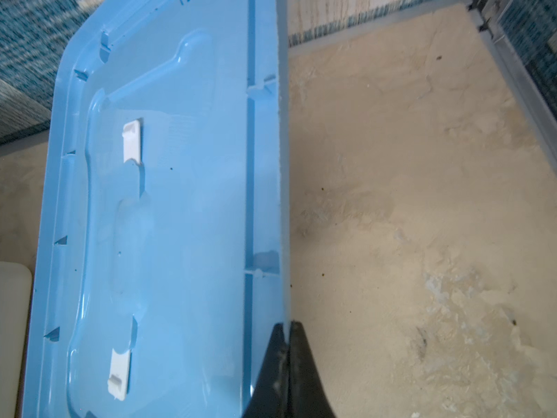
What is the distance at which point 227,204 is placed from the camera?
11.8 centimetres

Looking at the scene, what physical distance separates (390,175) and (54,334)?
0.298 metres

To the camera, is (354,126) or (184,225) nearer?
(184,225)

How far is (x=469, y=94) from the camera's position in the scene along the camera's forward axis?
21.7cm

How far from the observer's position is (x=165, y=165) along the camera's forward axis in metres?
0.146

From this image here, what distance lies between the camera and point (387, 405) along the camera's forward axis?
0.176 metres

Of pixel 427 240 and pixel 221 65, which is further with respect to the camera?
pixel 427 240

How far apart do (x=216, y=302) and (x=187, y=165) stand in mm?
72

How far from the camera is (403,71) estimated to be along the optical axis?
23.6 cm

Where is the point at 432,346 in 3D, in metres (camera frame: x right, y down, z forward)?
(0.120, 0.100, 0.179)

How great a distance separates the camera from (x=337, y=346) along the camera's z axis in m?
0.192

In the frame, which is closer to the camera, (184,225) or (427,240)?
(184,225)

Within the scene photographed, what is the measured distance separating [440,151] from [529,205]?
3.10 inches

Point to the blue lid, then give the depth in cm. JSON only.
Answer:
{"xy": [174, 217], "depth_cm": 13.8}

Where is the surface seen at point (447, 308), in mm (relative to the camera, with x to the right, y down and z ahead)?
(135, 74, 182)

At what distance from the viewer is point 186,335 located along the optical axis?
125mm

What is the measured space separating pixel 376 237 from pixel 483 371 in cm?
11.6

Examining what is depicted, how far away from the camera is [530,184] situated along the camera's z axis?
7.44 inches
